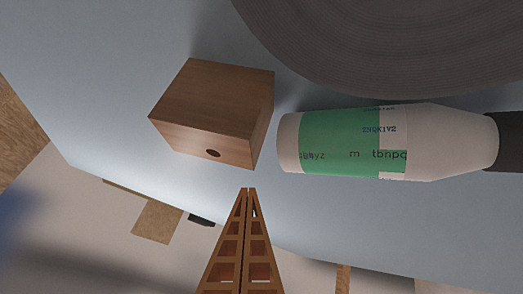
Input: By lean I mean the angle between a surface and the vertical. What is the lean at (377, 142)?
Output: 35 deg
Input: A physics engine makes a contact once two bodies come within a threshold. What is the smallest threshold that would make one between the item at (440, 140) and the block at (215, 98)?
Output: 9 mm
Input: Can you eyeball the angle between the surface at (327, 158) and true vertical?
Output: 61 deg
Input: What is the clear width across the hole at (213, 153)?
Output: 10 mm
